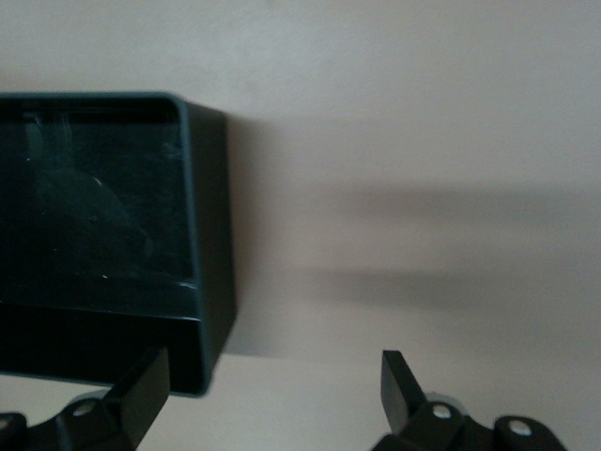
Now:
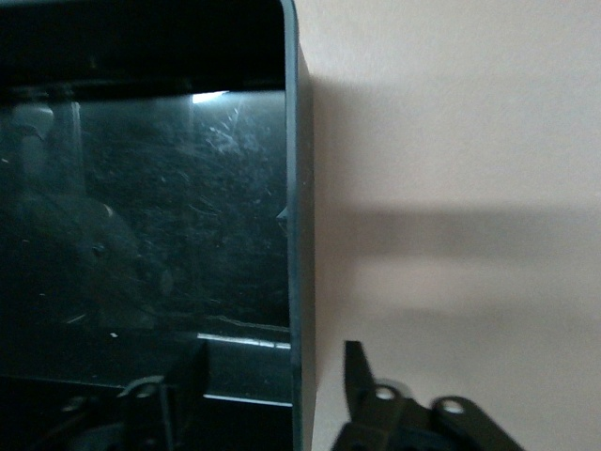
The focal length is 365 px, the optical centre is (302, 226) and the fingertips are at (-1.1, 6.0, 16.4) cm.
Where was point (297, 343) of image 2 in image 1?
[199, 282]
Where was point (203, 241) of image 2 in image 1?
[162, 215]
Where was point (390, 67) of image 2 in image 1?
[274, 110]
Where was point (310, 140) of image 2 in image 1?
[219, 157]
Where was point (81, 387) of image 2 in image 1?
[84, 312]
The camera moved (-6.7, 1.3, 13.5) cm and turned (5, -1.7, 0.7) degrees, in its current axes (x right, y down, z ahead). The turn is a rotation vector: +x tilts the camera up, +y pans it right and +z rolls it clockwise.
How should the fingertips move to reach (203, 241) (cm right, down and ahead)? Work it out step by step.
Same point in image 1: (162, 215)
Lens distortion: small
With the camera's turn undone = (162, 215) rotated by (-5, 1.7, -0.7) degrees = (174, 248)
Parallax in x = 174 - 203 = -29 px
Pixels from centre = 174 - 302 = -128 px
Depth = (focal length * move right - pixels from centre * move ahead) / parallax = (365 * (-6.7) - (-128) * 13.5) / (-29) = (-2445.5 - (-1728)) / (-29) = -717.5 / (-29) = 24.7 cm
Right of the camera = (x - centre x) * depth / focal length = (203 - 302) * 24.7 / 365 = -6.7 cm
Down from the camera = (y - centre y) * depth / focal length = (241 - 226) * 24.7 / 365 = 1.0 cm
From the fingertips = (right, down, depth) - fingertips = (-6.7, 1.0, 24.7) - (-1.1, 6.0, 16.4) = (-5.6, -5.0, 8.3) cm
Between the fingers? no
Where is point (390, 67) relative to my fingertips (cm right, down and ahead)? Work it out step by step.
Same point in image 1: (274, 110)
Lens distortion: small
With the camera's turn undone = (274, 110) rotated by (-5, 1.7, -0.7) degrees = (284, 145)
Parallax in x = 284 - 390 = -106 px
Pixels from centre = 284 - 302 = -18 px
Depth = (focal length * move right - pixels from centre * move ahead) / parallax = (365 * (-6.7) - (-18) * 13.5) / (-106) = (-2445.5 - (-243)) / (-106) = -2202.5 / (-106) = 20.8 cm
Right of the camera = (x - centre x) * depth / focal length = (390 - 302) * 20.8 / 365 = 5.0 cm
Down from the camera = (y - centre y) * depth / focal length = (67 - 226) * 20.8 / 365 = -9.1 cm
From the fingertips = (right, down, depth) - fingertips = (5.0, -9.1, 20.8) - (-1.1, 6.0, 16.4) = (6.1, -15.1, 4.4) cm
Between the fingers? no
